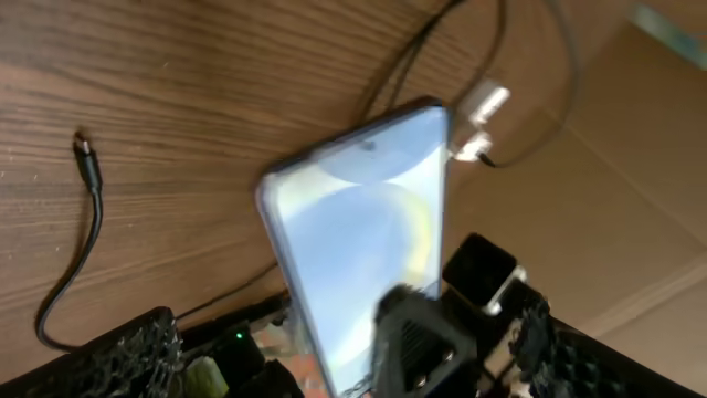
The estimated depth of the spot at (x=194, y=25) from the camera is 6.8 in.
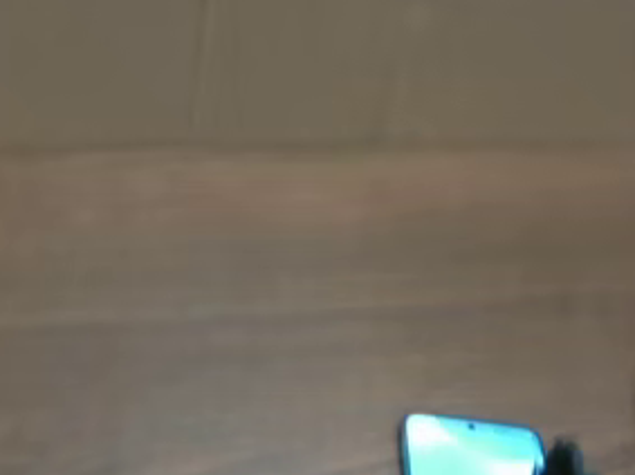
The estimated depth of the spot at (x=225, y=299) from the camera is 17.7 in.
